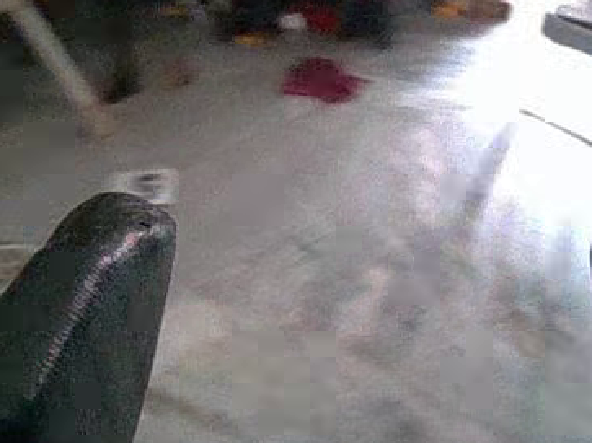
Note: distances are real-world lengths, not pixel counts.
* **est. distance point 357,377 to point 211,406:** 22 cm
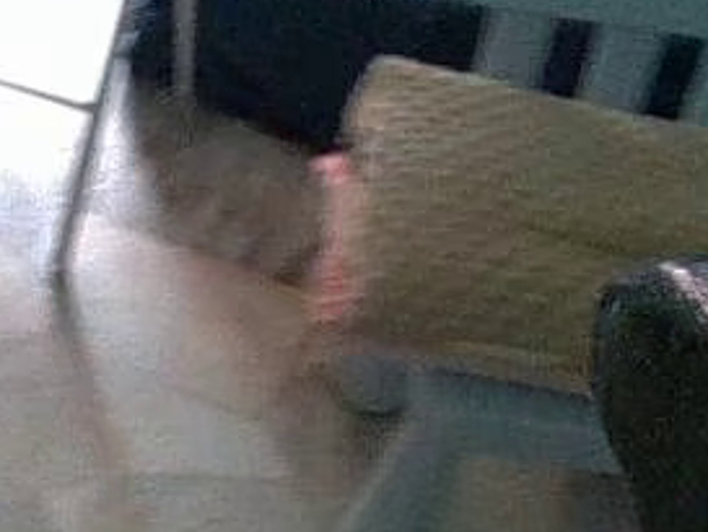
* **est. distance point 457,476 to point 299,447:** 25 cm
